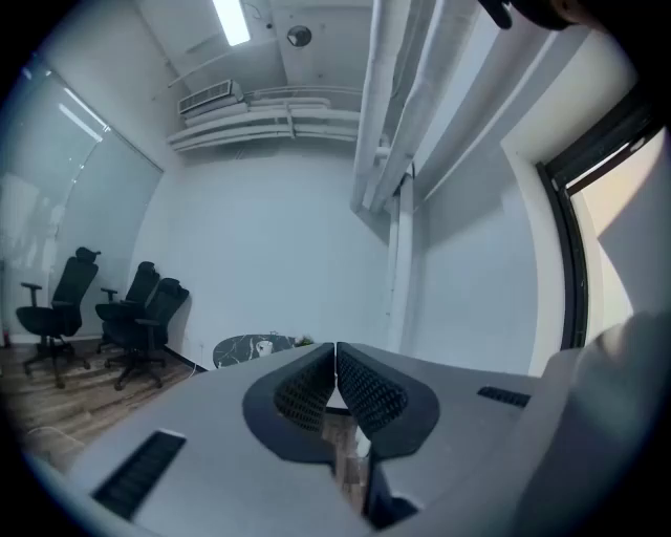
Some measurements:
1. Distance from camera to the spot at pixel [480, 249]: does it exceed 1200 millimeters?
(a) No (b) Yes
a
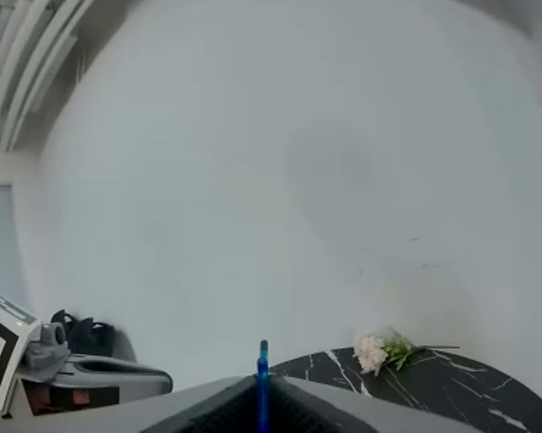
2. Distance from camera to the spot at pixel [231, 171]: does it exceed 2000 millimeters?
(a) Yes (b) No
b
